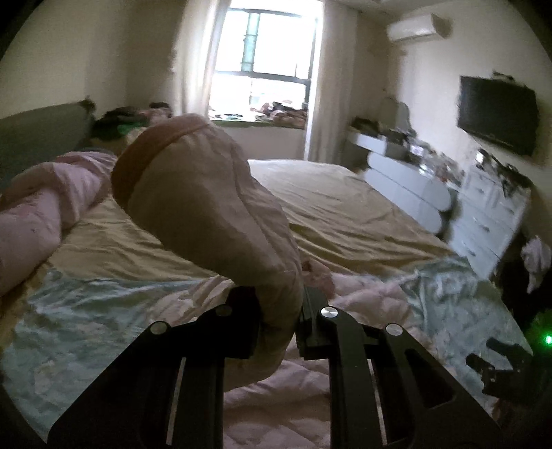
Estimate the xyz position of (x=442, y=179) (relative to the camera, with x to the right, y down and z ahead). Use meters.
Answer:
(1.354, -0.332, 1.312)

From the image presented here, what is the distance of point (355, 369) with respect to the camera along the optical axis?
0.154 ft

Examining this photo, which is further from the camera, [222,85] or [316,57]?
[222,85]

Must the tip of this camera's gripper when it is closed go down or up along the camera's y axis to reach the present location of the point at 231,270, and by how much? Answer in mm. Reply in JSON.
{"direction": "up", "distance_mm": 19}

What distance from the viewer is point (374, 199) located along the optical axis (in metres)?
1.019

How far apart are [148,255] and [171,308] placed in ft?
0.773

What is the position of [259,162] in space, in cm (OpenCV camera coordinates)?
(-10.9, -40.1, 142.9)

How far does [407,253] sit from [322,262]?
32.5cm

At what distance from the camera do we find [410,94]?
1715 millimetres

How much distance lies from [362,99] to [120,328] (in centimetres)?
308.3

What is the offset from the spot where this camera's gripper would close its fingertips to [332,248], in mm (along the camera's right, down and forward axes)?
(169, 49, 481)

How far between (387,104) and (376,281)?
8.557ft

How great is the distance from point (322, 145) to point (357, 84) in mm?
1012

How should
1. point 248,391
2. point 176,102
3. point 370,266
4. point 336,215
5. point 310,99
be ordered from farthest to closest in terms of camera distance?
point 310,99 > point 176,102 > point 336,215 > point 370,266 > point 248,391

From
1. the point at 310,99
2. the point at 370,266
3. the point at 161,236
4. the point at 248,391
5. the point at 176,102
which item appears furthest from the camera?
the point at 310,99

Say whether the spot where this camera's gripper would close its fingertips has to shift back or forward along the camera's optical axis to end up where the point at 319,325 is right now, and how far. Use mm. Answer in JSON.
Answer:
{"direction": "back", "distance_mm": 58}

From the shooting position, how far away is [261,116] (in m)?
2.469

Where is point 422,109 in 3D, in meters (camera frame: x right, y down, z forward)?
(1.531, -1.158, 1.592)

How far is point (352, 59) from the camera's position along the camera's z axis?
1984 millimetres

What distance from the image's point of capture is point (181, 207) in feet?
0.194

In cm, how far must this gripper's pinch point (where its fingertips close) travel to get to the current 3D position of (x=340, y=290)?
36.2

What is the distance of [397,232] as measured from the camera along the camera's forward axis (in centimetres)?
73.6

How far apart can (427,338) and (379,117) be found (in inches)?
111.60

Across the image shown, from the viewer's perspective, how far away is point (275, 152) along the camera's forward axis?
2.589m

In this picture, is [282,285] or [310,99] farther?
[310,99]

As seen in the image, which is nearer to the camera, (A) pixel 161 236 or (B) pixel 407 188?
(A) pixel 161 236

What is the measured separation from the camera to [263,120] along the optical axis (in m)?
2.425
